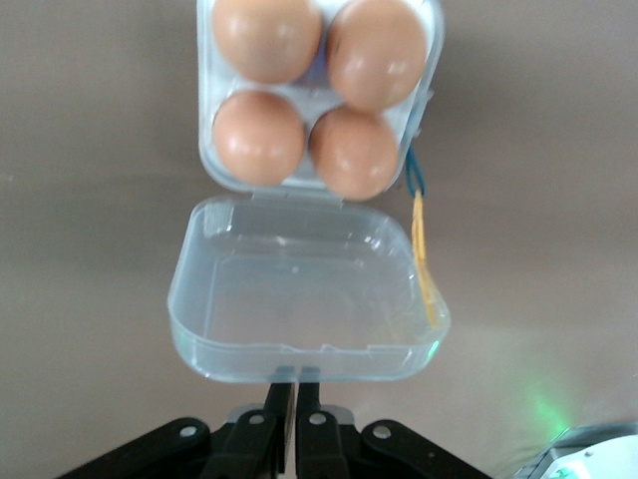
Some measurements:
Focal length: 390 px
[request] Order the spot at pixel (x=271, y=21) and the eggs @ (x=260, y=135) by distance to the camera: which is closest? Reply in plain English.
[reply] Between the spot at pixel (x=271, y=21) and the eggs @ (x=260, y=135), the lens is nearest to the spot at pixel (x=271, y=21).
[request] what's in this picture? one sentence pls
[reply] A black gripper is at the edge of an open, hinged clear plastic case holding four brown eggs on a plain brownish-grey surface.
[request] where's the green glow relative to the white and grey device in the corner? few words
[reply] On the surface next to it
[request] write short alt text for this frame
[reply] Wrist camera view of an open egg carrier in front of a robot gripper.
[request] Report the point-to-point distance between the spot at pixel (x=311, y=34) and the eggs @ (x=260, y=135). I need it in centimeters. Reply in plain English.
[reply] The spot at pixel (x=311, y=34) and the eggs @ (x=260, y=135) sit about 4.3 cm from each other.
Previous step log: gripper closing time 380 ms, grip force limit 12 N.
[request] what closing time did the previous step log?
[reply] 380 ms
